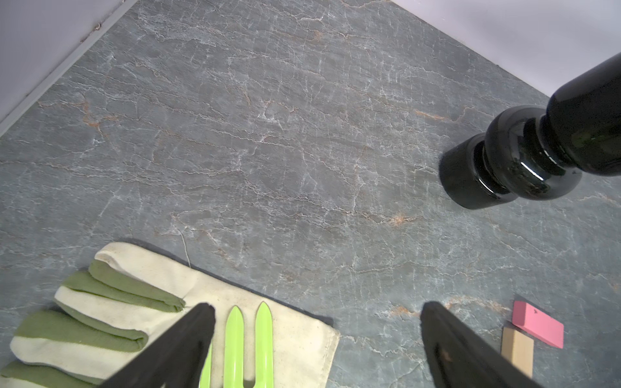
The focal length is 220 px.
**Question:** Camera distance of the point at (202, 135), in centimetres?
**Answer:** Somewhere near 25.2 cm.

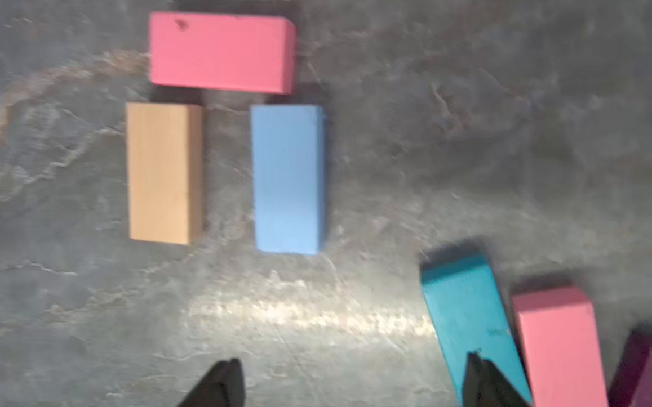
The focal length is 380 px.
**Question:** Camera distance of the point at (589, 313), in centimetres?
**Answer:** Somewhere near 15.0 cm.

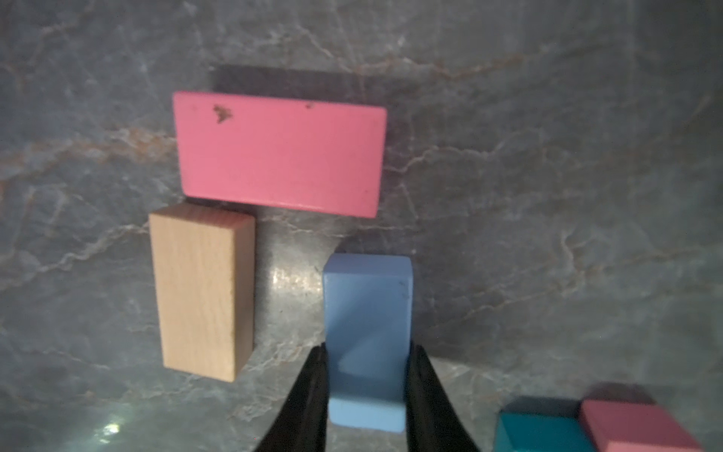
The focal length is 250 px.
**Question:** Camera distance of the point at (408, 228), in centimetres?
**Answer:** Somewhere near 8.9 cm.

